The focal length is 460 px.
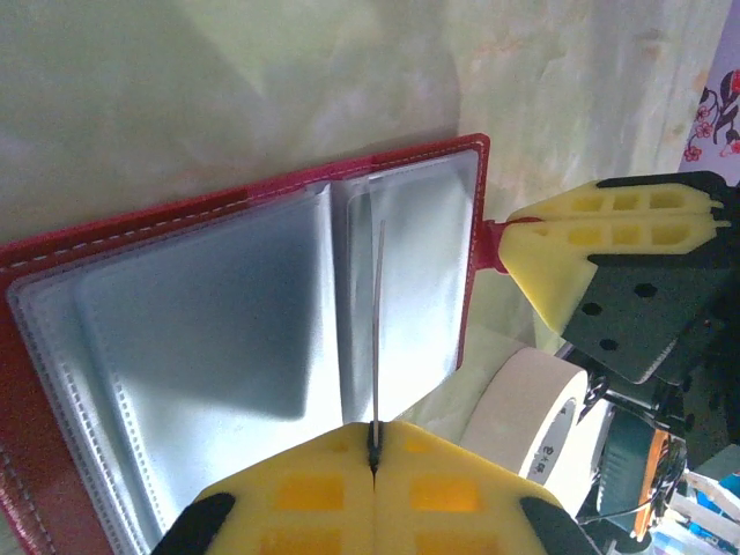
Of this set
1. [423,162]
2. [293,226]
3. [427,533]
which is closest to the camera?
[427,533]

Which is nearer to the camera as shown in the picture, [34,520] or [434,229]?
[34,520]

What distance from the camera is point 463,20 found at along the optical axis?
0.467 ft

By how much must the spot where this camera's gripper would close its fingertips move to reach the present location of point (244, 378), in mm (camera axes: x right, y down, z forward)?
(-31, -6, 13)

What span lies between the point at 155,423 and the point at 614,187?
16.3cm

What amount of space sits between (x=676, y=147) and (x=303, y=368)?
1.716ft

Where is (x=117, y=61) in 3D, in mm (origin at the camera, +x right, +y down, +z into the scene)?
(-43, -37, 76)

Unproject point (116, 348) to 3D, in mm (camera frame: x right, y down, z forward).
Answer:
(-47, 13, 84)

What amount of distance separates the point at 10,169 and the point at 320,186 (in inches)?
2.39

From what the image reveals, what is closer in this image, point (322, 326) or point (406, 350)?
point (322, 326)

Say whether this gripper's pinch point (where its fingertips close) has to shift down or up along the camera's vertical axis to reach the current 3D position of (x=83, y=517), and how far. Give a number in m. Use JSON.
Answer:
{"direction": "down", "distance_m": 0.019}

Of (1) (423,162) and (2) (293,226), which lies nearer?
(2) (293,226)

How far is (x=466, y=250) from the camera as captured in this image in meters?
0.166

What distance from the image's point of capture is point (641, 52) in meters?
0.288

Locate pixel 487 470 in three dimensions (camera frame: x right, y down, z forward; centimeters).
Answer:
(1.8, 3.0, 7.1)

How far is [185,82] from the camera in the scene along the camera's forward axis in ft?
0.281

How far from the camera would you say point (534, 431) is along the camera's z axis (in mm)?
242

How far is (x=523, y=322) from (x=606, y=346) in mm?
121

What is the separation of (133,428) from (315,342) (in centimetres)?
4.8

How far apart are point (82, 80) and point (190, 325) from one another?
0.048 m

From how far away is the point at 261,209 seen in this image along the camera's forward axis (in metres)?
0.101

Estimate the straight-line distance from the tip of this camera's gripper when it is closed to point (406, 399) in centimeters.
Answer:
7.6

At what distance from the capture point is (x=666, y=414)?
405 mm

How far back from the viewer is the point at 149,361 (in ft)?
0.293

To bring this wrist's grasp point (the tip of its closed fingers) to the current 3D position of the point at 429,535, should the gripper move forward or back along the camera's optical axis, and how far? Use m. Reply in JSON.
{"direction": "back", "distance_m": 0.038}

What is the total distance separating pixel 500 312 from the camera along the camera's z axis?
0.244 meters

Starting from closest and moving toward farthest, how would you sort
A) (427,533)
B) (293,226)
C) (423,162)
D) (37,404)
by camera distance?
(427,533), (37,404), (293,226), (423,162)
